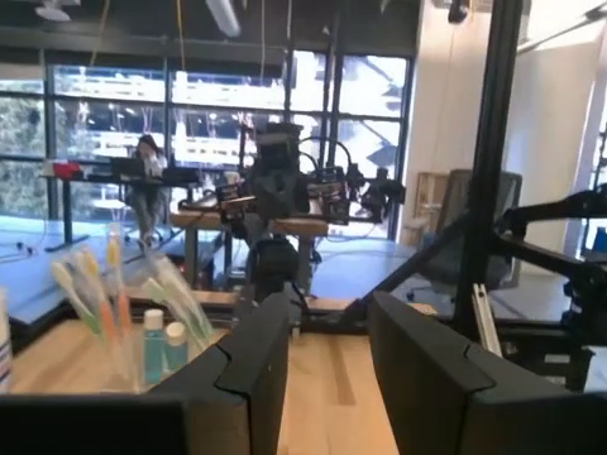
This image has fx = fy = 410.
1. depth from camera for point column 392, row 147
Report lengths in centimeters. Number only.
433
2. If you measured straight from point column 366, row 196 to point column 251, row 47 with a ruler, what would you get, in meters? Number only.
2.89
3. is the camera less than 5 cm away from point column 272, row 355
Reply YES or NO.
NO.
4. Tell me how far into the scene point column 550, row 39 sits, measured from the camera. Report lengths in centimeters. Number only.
389
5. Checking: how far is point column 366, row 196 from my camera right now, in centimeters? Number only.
217
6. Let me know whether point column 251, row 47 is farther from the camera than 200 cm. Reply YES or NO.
YES.
